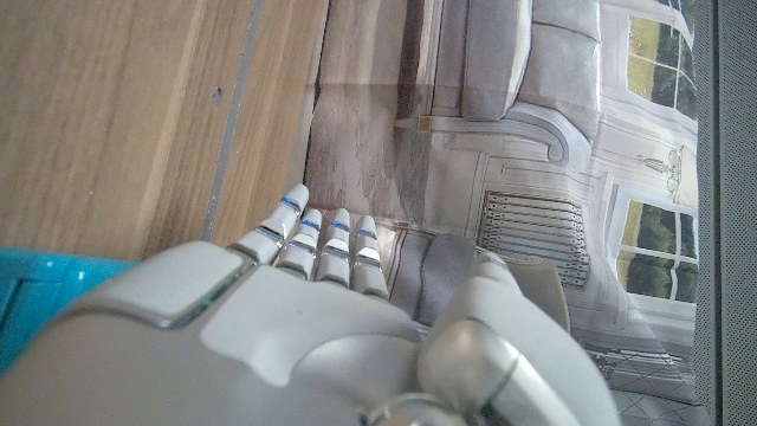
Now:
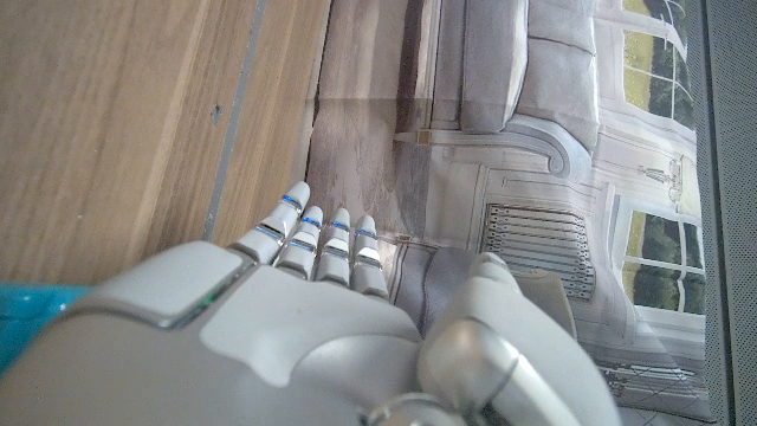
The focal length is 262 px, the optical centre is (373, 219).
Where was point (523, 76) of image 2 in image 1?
[526, 62]
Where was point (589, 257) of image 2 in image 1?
[585, 245]
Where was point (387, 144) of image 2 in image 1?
[387, 131]
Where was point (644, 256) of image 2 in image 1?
[639, 245]
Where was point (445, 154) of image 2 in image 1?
[445, 141]
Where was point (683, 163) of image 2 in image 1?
[683, 154]
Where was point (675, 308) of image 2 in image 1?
[667, 296]
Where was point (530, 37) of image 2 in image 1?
[534, 22]
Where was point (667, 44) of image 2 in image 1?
[673, 31]
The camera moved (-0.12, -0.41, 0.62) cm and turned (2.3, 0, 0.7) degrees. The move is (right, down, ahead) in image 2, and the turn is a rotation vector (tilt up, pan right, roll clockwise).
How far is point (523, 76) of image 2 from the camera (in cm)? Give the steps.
Match in image 1: (526, 62)
Lens distortion: small, but non-square pixels can throw off triangulation
Depth ≈ 48.2 cm
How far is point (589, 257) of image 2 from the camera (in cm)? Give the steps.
Match in image 1: (585, 245)
Lens distortion: small
Corrected for the turn = (585, 245) rotated by (-2.3, 0, -0.7) degrees = (586, 253)
Disparity in y = 253 - 257 = -4 px, too small to triangulate
Depth ≈ 44.8 cm
